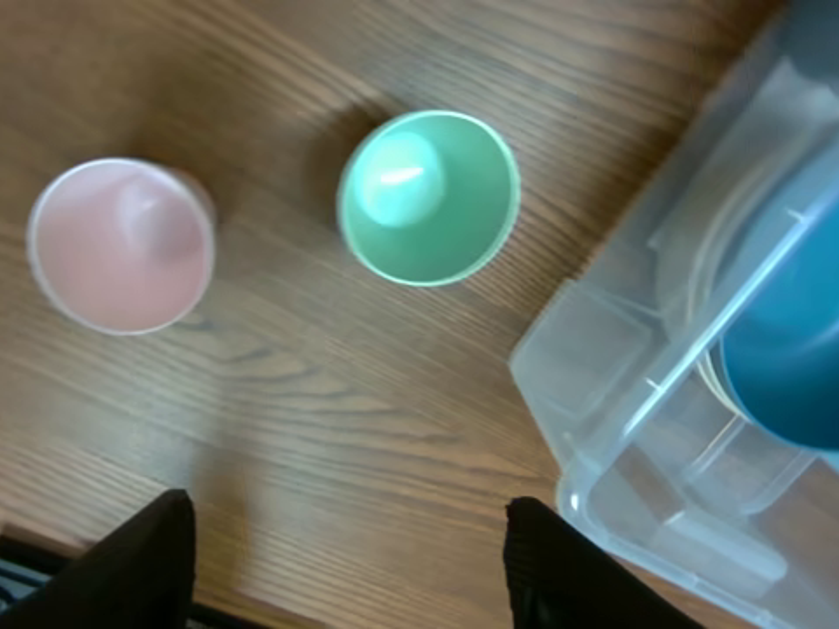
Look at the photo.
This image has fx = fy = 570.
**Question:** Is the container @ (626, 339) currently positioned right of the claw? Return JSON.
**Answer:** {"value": true}

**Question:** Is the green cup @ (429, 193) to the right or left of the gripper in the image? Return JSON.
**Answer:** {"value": "right"}

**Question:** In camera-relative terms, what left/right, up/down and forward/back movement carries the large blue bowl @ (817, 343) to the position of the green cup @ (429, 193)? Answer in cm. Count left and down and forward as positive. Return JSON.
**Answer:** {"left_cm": 24, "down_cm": -9, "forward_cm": -2}

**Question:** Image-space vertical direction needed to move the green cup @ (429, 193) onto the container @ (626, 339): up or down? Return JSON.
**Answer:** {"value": "down"}

